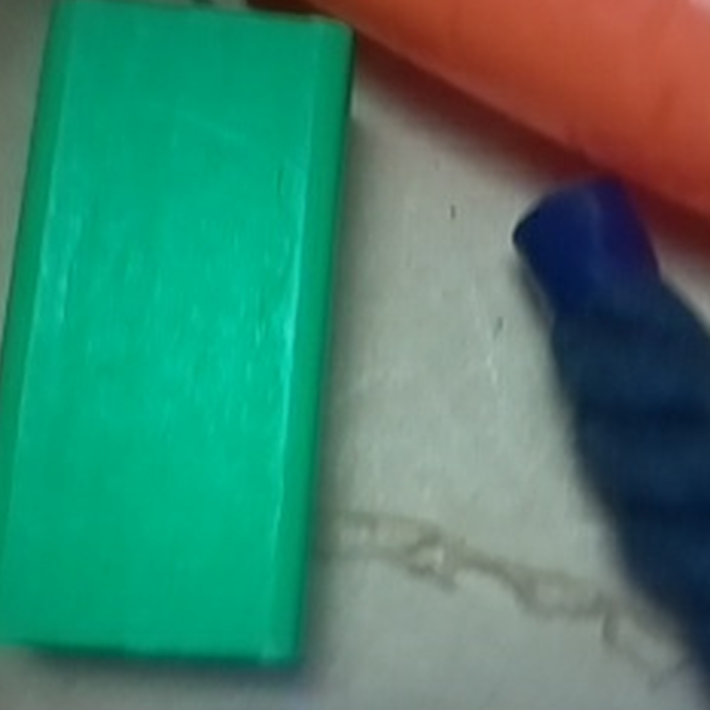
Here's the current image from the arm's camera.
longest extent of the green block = 2.4 inches.
